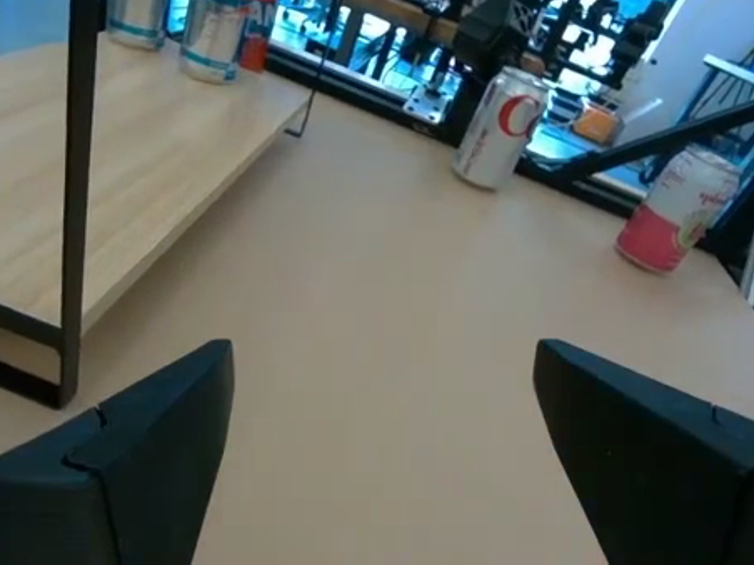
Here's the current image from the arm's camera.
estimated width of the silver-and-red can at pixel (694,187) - 2.6 inches.
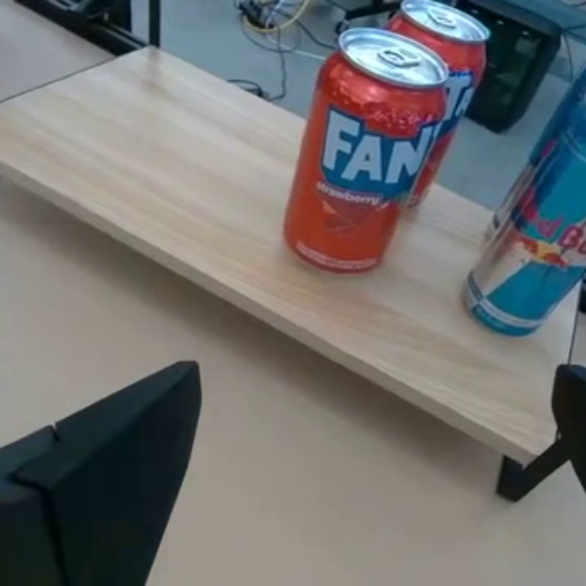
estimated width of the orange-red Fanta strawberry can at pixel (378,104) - 2.3 inches.
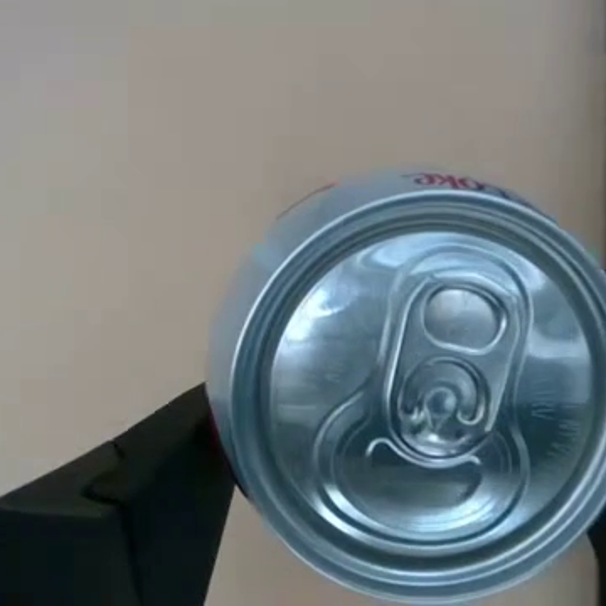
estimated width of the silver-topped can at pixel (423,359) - 2.4 inches.
